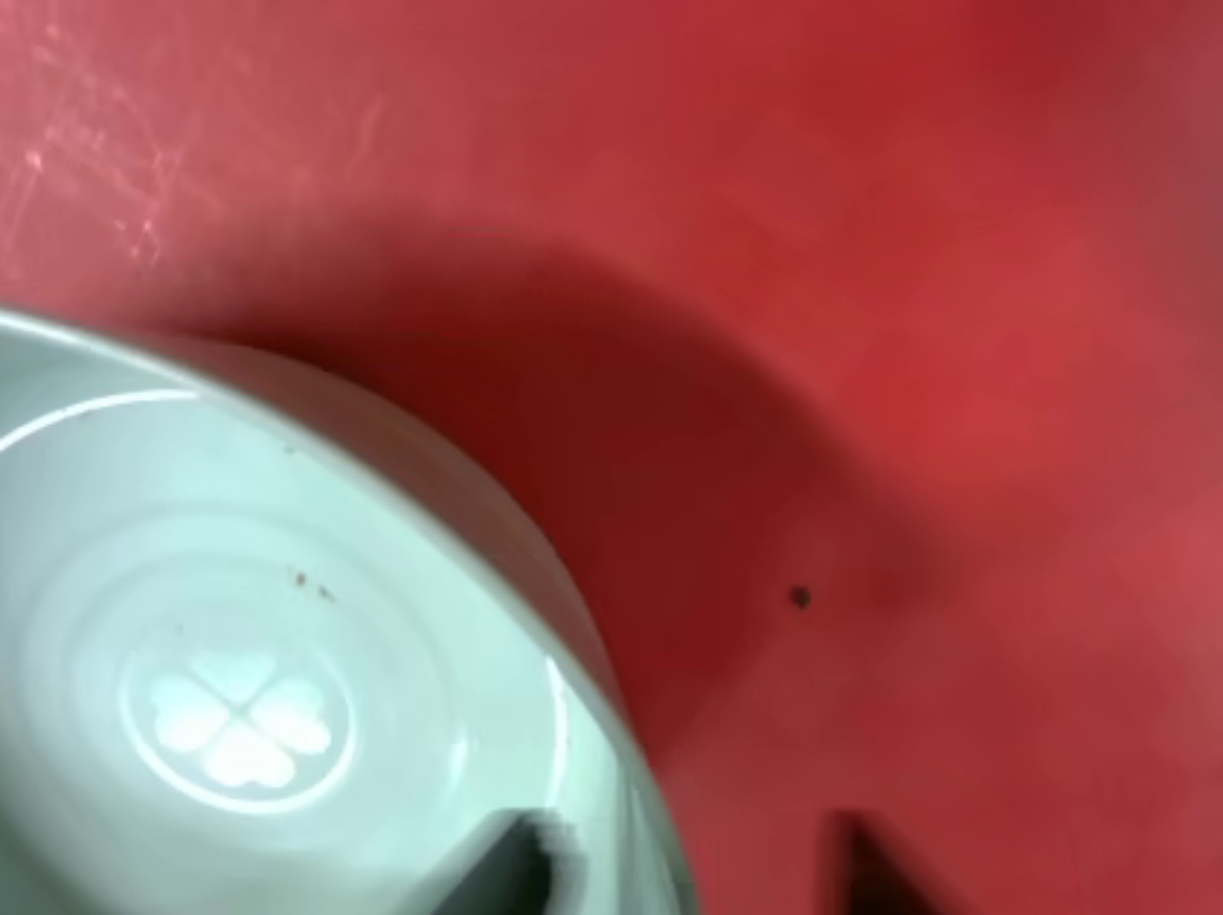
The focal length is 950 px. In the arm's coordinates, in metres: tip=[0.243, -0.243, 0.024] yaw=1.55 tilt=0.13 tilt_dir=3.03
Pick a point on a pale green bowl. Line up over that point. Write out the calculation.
Pale green bowl: pixel (201, 669)
Spot straight below the gripper: (688, 702)
Error right in the image ~ -0.063 m
Error up in the image ~ 0.006 m
Image right, in the arm's axes = (cos(yaw), sin(yaw)) = (cos(1.55), sin(1.55)) = (0.021, 1.000)
Image up, in the arm's axes = (-sin(yaw), cos(yaw)) = (-1.000, 0.021)
Move = error right * image right + error up * image up = -0.063 * (0.021, 1.000) + 0.006 * (-1.000, 0.021) = (-0.007, -0.063) m
New position = tip + move = (0.243, -0.243) + (-0.007, -0.063) = (0.236, -0.306) m
Distance to move = sqrt((-0.007)**2 + (-0.063)**2) = 0.063 m
Lined up before the move (within 0.02 m)? 0.063 >= 0.02, so no
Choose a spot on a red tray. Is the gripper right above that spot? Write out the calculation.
Red tray: pixel (1160, 437)
Spot straight below the gripper: (688, 702)
Error right in the image ~ 0.057 m
Error up in the image ~ 0.037 m
Image right, in the arm's axes = (cos(yaw), sin(yaw)) = (cos(1.55), sin(1.55)) = (0.021, 1.000)
Image up, in the arm's axes = (-sin(yaw), cos(yaw)) = (-1.000, 0.021)
Move = error right * image right + error up * image up = 0.057 * (0.021, 1.000) + 0.037 * (-1.000, 0.021) = (-0.036, 0.058) m
New position = tip + move = (0.243, -0.243) + (-0.036, 0.058) = (0.207, -0.185) m
Distance to move = sqrt((-0.036)**2 + 0.058**2) = 0.068 m
Lined up (within 0.02 m)? 0.068 >= 0.02, so no
